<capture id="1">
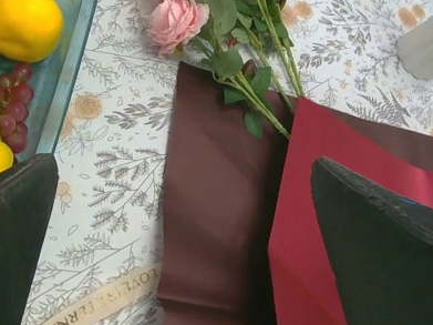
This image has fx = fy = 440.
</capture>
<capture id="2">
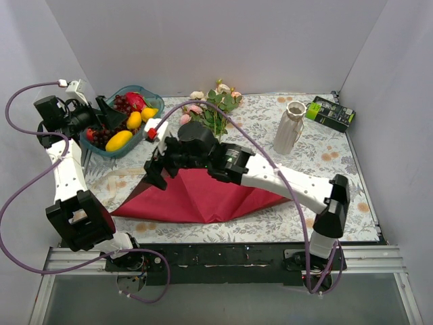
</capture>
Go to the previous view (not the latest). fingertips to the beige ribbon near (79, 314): 0.281 m.
